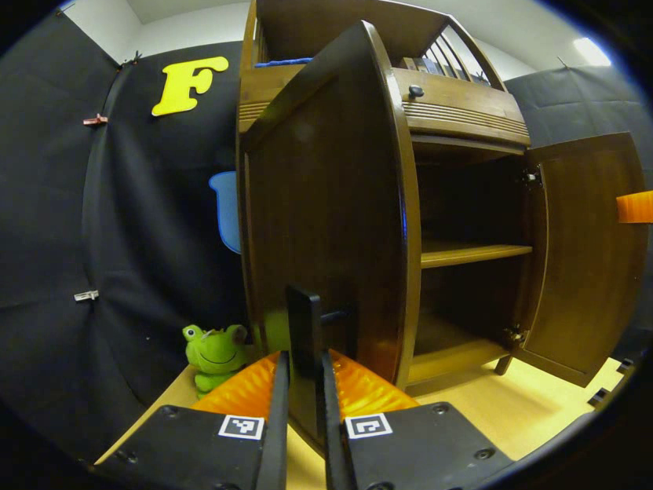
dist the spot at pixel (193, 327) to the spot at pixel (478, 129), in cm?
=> Around 74.0 centimetres, point to point.
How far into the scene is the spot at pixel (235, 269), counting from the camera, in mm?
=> It's roughly 791 millimetres from the lens.
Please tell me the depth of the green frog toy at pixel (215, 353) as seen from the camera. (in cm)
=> Approximately 45.5 centimetres.
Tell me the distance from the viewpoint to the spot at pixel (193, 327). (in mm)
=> About 481 millimetres.
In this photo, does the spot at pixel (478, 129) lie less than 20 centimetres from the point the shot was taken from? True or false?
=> false
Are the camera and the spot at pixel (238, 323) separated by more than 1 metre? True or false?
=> false
